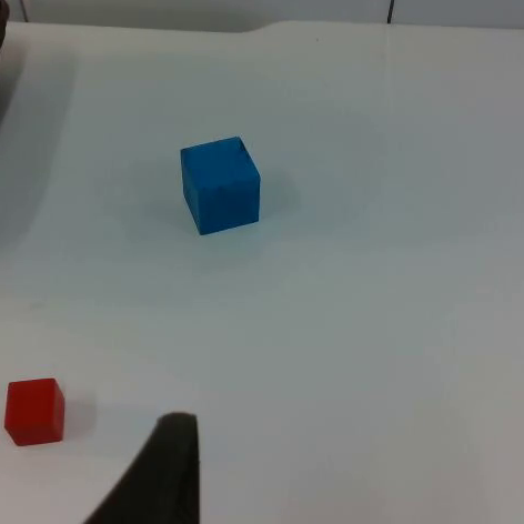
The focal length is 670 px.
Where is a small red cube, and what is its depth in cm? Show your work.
Position in the image: (34, 411)
Edges: (34, 379), (34, 444)
Size in pixels = 444 - 379 = 65 px
Real size ~ 4.0 cm
Depth = focal length * real size / size in pixels = 670 * 4.0 / 65 = 41.2 cm
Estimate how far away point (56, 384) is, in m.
0.417
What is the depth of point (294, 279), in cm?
50.0
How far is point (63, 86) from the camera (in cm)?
66.3
